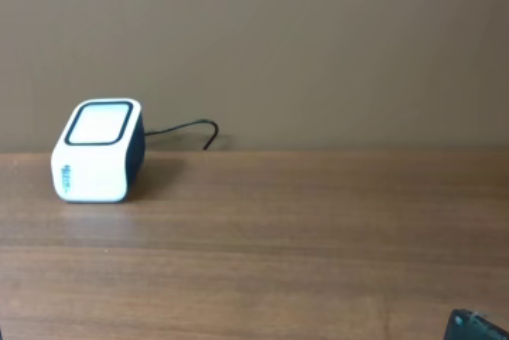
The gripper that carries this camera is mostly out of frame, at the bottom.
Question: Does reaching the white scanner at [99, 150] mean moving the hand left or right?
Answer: Left

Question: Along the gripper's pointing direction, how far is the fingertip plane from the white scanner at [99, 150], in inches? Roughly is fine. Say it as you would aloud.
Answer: Sixteen inches

